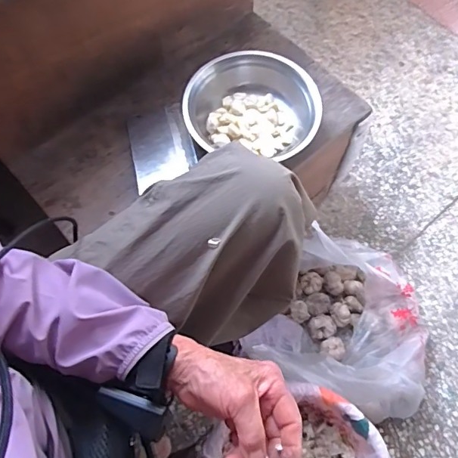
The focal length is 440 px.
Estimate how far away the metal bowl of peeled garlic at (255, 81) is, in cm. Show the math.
Endpoints: (181, 106), (323, 106)
Real span ≈ 22.0 cm
Span in the image = 323 - 181 = 142 px
Distance from the camera = focal length × real span / span in the image = 440 × 22.0 / 142 = 68.2 cm
